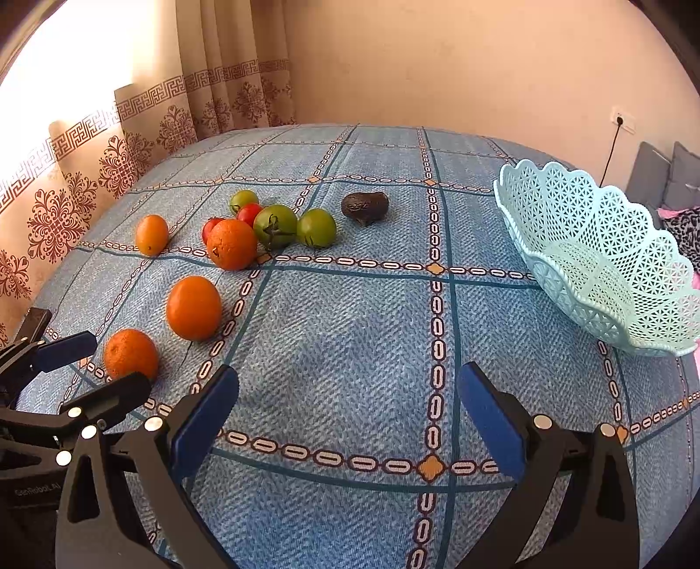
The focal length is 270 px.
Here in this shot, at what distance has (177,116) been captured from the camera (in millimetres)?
438

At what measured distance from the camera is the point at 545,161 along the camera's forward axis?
0.329m

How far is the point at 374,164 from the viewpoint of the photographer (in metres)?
0.299

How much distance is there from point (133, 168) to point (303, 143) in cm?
35.6

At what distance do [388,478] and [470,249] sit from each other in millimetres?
169

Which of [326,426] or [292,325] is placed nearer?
[326,426]

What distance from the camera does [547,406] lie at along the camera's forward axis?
0.353 ft

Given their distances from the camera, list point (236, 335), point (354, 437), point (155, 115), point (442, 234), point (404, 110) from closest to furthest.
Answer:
point (354, 437), point (236, 335), point (442, 234), point (155, 115), point (404, 110)

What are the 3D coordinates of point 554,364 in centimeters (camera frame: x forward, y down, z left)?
(12.2, 4.5, -12.5)

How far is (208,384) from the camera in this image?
0.284 feet

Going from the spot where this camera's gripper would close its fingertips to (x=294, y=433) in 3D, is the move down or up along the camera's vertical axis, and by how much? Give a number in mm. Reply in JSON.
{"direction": "down", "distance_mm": 34}

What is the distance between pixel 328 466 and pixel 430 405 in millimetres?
58

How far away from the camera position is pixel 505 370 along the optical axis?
12.8 centimetres

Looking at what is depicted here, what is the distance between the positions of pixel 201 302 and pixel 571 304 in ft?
0.669

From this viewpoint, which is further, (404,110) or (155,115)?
(404,110)

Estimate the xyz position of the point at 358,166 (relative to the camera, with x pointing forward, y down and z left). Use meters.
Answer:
(0.295, -0.145, -0.014)

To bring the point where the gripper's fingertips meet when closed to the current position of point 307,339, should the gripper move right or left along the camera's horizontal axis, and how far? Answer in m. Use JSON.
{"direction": "left", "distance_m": 0.023}

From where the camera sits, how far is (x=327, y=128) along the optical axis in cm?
44.4

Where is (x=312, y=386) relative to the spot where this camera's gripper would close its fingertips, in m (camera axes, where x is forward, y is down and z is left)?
(0.005, 0.014, 0.019)

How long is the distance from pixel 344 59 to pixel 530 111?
0.797 m

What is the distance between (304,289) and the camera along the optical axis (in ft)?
0.578

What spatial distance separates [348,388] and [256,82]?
0.887 metres

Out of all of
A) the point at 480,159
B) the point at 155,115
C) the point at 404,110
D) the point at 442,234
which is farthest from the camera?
the point at 404,110

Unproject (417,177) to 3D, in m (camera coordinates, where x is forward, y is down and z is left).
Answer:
(0.272, -0.124, -0.077)

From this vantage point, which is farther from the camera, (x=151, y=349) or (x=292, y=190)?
(x=292, y=190)

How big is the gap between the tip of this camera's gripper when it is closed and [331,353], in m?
0.017

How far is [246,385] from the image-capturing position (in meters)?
0.131
